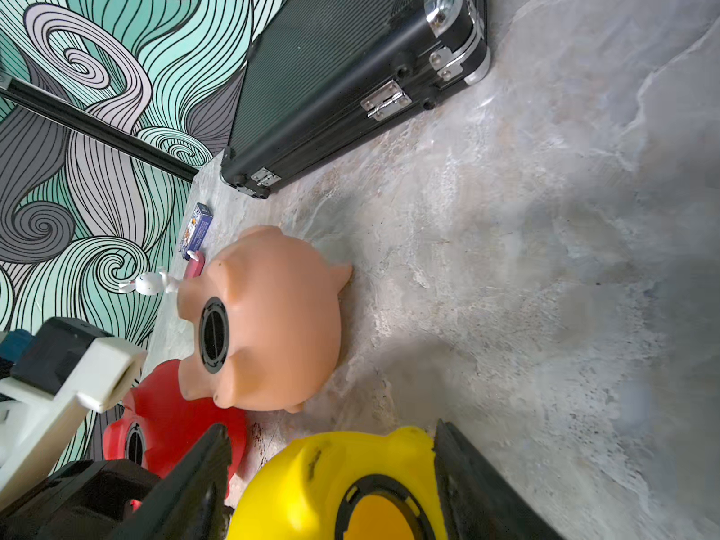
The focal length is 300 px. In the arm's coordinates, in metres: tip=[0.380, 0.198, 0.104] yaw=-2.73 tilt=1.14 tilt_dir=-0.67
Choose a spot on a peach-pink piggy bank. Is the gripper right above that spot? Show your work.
Peach-pink piggy bank: at (281, 317)
Spot straight below the gripper: (461, 437)
Gap right in the image ~ -0.062 m
Gap up in the image ~ 0.056 m
Image right, in the arm's axes = (cos(yaw), sin(yaw)) = (cos(-2.73), sin(-2.73)) = (-0.916, -0.400)
Image up, in the arm's axes = (-sin(yaw), cos(yaw)) = (0.400, -0.916)
Move = gap right * image right + gap up * image up = -0.062 * (-0.916, -0.400) + 0.056 * (0.400, -0.916) = (0.079, -0.026) m
Target = tip + move = (0.380, 0.198) + (0.079, -0.026) = (0.459, 0.172) m
Distance to move = sqrt(0.079**2 + (-0.026)**2) = 0.083 m
Lined up (within 0.02 m)? 0.083 >= 0.02, so no
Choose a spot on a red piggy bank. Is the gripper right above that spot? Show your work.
Red piggy bank: at (173, 420)
Spot straight below the gripper: (461, 437)
Gap right in the image ~ -0.201 m
Gap up in the image ~ 0.008 m
Image right, in the arm's axes = (cos(yaw), sin(yaw)) = (cos(-2.73), sin(-2.73)) = (-0.916, -0.400)
Image up, in the arm's axes = (-sin(yaw), cos(yaw)) = (0.400, -0.916)
Move = gap right * image right + gap up * image up = -0.201 * (-0.916, -0.400) + 0.008 * (0.400, -0.916) = (0.187, 0.073) m
Target = tip + move = (0.380, 0.198) + (0.187, 0.073) = (0.567, 0.271) m
Distance to move = sqrt(0.187**2 + 0.073**2) = 0.201 m
Lined up (within 0.02 m)? 0.201 >= 0.02, so no
